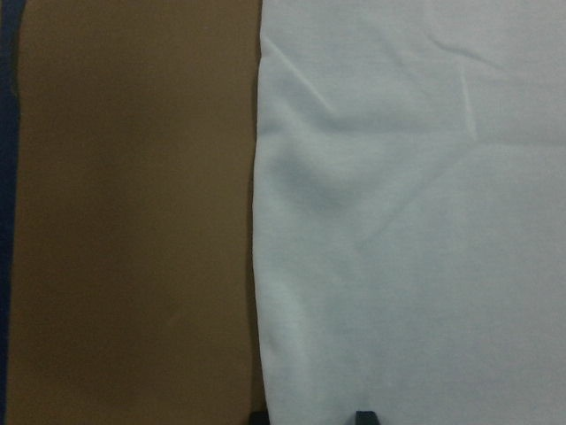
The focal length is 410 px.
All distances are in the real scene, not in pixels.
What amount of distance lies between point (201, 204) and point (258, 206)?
22 mm

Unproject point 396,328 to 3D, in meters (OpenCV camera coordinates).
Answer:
(0.043, 0.043, 0.155)

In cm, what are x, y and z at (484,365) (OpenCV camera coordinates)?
(7.5, 5.6, 15.4)

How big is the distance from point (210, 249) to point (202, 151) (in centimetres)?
3.8

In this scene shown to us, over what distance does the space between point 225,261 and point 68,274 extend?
0.060 m

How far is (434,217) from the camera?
15.8 cm

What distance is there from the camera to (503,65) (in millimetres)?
163

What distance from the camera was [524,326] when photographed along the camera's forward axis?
15.5 cm

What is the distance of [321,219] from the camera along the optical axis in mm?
158

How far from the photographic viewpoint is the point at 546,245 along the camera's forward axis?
15.8 cm

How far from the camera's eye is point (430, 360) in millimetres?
154

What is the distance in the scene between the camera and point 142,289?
0.156 meters

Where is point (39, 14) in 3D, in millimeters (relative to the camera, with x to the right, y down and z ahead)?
(-98, -80, 164)

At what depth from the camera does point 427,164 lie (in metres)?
0.160

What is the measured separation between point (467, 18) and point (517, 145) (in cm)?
5.5

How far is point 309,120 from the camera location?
0.160 metres

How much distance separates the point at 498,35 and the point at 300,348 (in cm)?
14.6

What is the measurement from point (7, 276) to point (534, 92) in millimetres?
217
